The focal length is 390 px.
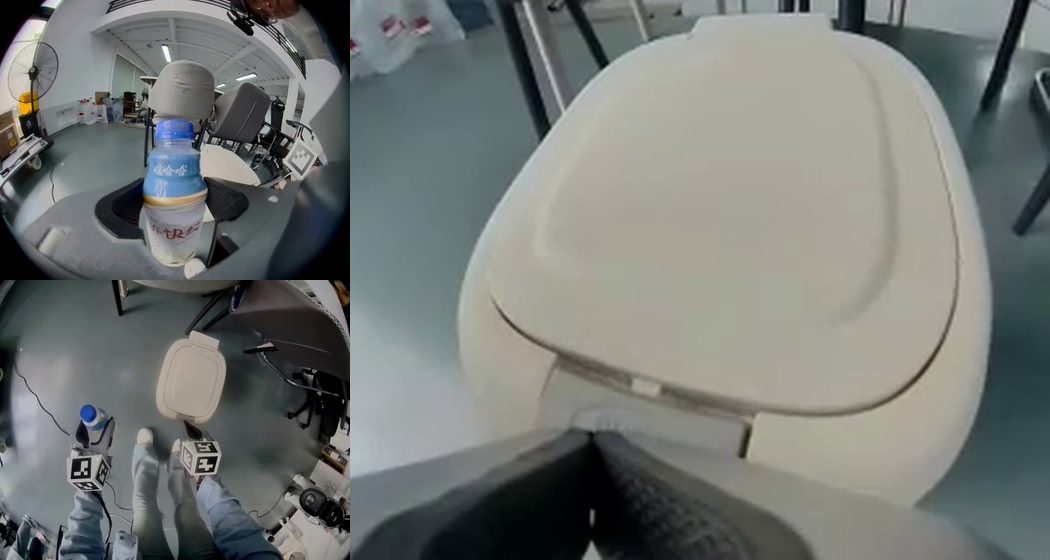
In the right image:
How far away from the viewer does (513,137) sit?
0.942m

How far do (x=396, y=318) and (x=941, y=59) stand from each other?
1.425 metres

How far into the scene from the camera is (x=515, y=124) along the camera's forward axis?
981 millimetres

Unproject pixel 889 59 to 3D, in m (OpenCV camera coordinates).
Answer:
(0.120, -0.127, 0.215)

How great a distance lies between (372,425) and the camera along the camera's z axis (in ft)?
1.749

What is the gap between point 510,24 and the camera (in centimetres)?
52.8

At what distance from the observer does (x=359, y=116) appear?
1.248 meters

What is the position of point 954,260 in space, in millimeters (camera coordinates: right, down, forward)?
(95, -5, 142)

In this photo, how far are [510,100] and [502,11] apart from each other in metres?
0.635

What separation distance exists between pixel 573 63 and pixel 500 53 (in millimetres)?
491

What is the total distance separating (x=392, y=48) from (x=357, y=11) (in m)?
0.281

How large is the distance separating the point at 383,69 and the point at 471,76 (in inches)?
35.18

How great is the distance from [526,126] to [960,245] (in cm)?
108.3

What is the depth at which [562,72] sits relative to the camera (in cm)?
72.8

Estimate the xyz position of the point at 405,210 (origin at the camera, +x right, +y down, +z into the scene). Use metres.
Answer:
(-0.770, -0.171, 0.837)

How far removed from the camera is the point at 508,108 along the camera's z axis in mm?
1044

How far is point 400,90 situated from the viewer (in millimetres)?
1316

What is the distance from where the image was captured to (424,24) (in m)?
1.517
